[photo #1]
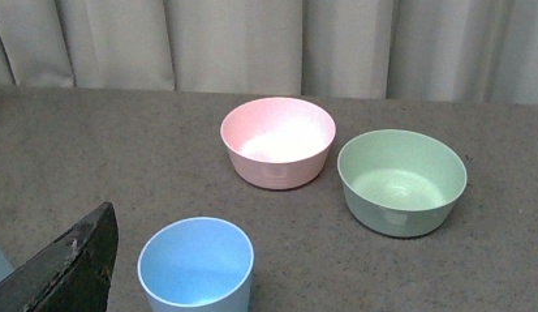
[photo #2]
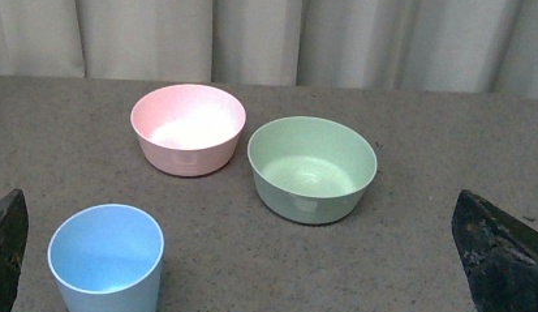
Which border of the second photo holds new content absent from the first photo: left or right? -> right
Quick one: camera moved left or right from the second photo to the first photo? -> left
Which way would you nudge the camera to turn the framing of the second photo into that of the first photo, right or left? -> left
